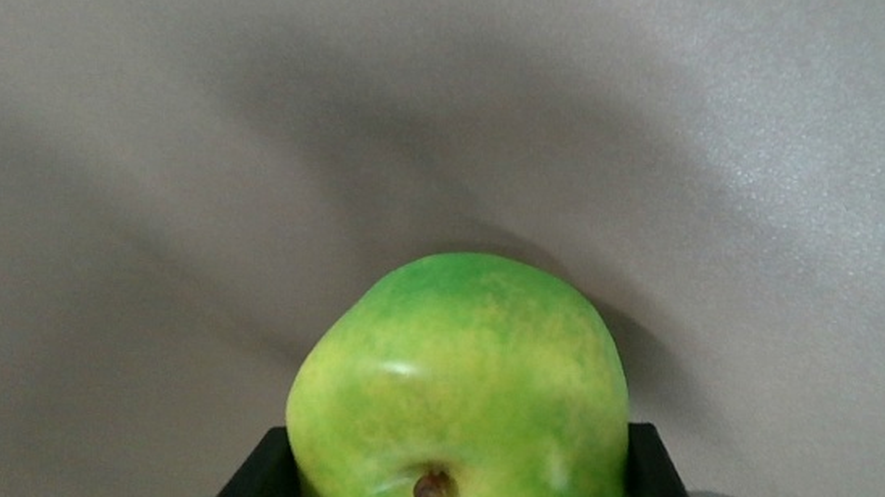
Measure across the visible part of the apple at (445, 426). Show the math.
True size ≈ 7.2 cm
Edges: (286, 426), (627, 426)
Apparent size = 627 - 286 = 341 px
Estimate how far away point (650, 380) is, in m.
0.177
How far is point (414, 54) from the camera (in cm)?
17.4
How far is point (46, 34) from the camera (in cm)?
19.3
